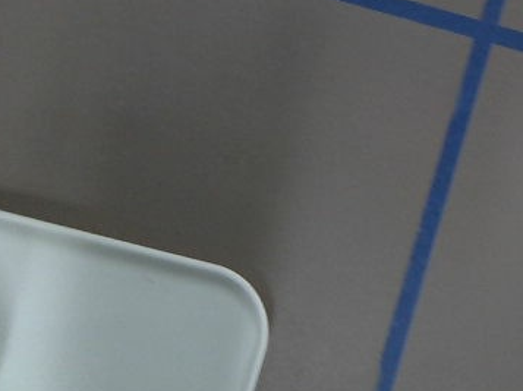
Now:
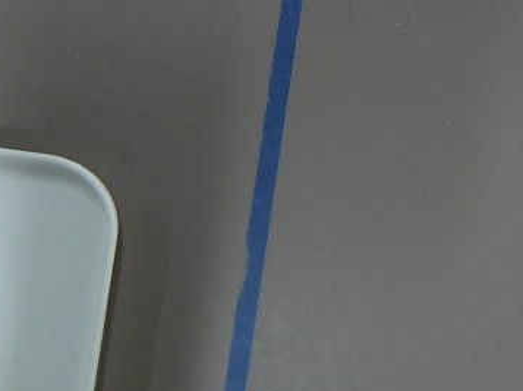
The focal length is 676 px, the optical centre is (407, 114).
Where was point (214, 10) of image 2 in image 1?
[381, 140]
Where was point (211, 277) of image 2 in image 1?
out of view
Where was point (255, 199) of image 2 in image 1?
[395, 323]
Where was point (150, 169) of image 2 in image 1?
[301, 282]
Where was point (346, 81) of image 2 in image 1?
[494, 220]
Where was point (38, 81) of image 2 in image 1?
[210, 187]
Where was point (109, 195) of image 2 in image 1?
[262, 305]
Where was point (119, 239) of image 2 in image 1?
[263, 346]
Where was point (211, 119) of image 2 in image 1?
[364, 242]
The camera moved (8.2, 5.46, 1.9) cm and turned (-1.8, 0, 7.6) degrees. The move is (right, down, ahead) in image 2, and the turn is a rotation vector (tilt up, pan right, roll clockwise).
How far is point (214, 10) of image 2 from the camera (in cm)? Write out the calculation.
Match in image 1: (381, 140)
Lens distortion: small
With the camera's turn undone = (381, 140) rotated by (1.8, 0, -7.6) degrees = (383, 122)
Shift in x = 383 - 214 = 169 px
Pixels from centre = 383 - 407 = -24 px
Depth = (focal length * move right - pixels from centre * move ahead) / shift = (676 * 8.2 - (-24) * 1.9) / 169 = (5543.2 - (-45.6)) / 169 = 5588.8 / 169 = 33.1 cm
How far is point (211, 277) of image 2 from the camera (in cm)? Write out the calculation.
Match in image 1: out of view, so can't triangulate
Estimated depth ≈ 33.2 cm
